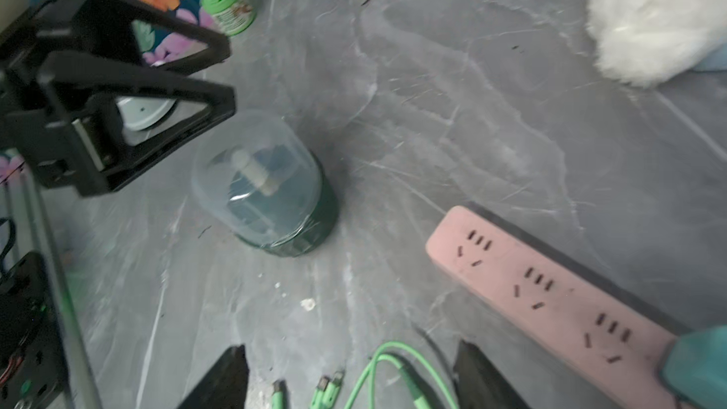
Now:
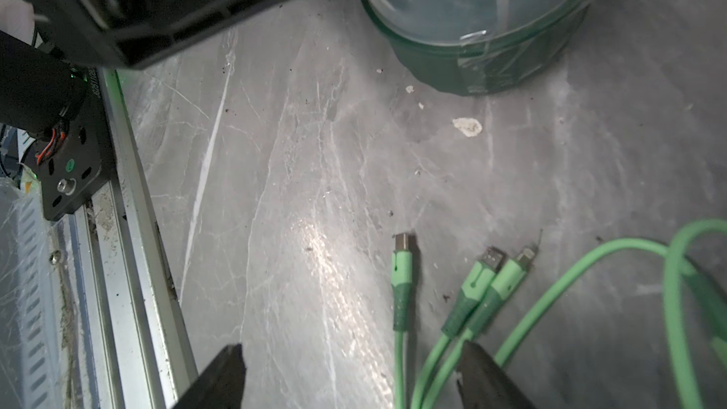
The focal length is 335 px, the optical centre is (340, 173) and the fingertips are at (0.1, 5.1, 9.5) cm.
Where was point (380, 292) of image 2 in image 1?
out of view
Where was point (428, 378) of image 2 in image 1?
out of view
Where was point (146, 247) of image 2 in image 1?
out of view
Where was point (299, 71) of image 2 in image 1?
[212, 280]
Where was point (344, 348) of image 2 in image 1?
out of view
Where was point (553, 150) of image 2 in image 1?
[347, 312]
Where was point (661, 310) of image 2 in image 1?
[397, 391]
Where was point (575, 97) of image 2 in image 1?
[355, 280]
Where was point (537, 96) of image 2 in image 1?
[339, 282]
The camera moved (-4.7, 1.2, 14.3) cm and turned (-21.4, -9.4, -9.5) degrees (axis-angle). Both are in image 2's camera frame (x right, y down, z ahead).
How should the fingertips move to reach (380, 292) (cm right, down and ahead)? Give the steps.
Match in image 1: out of view, so can't triangulate
Depth by eye ≈ 15.5 cm
Right of the camera ≈ 1.9 cm
Down from the camera ≈ 5.2 cm
Offset = (right, down, depth) − fingertips = (1.9, 5.2, 15.5) − (0.1, 5.1, 9.5) = (1.8, 0.1, 6.0) cm
Between the fingers? no
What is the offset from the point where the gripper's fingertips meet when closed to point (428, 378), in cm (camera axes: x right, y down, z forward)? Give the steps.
Match in image 1: out of view, so can't triangulate
Depth by eye ≈ 13.7 cm
Right of the camera ≈ 3.6 cm
Down from the camera ≈ 7.9 cm
Offset = (right, down, depth) − fingertips = (3.6, 7.9, 13.7) − (0.1, 5.1, 9.5) = (3.5, 2.8, 4.2) cm
Between the fingers? no
